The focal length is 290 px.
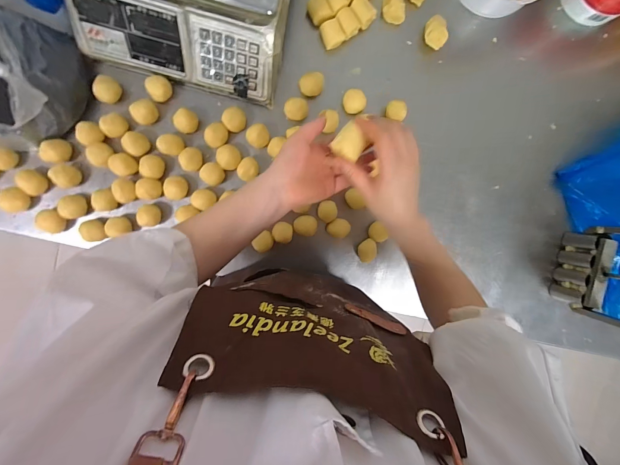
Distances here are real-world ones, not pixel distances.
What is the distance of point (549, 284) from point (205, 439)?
0.772 meters

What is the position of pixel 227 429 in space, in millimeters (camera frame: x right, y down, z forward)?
(-53, 127, 188)

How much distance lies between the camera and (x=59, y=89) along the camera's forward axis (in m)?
0.493

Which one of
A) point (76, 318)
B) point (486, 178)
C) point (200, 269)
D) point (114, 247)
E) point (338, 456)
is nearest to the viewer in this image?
point (338, 456)

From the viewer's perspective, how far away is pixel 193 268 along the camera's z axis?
13.58 inches

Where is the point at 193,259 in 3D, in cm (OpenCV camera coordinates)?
(-13.5, 3.1, 34.2)

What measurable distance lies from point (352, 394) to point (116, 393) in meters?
0.165

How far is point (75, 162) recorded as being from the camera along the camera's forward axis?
558mm

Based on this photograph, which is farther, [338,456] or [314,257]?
[314,257]

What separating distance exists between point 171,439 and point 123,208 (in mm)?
498

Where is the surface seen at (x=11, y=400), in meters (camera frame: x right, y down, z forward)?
(-0.171, 0.097, 0.172)

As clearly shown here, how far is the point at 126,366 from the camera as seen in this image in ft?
0.729

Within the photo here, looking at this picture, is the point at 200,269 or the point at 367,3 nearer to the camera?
the point at 200,269

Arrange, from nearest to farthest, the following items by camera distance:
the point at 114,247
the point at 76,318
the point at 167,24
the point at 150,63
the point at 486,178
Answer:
the point at 76,318, the point at 114,247, the point at 167,24, the point at 150,63, the point at 486,178

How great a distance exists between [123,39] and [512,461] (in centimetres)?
71.9

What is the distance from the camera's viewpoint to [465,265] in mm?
626

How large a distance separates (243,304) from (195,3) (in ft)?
1.505

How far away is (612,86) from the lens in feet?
2.016

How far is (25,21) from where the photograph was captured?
489mm

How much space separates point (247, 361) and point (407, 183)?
26.6cm

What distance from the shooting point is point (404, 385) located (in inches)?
9.44

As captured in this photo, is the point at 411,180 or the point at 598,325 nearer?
the point at 411,180

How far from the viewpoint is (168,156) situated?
1.794ft
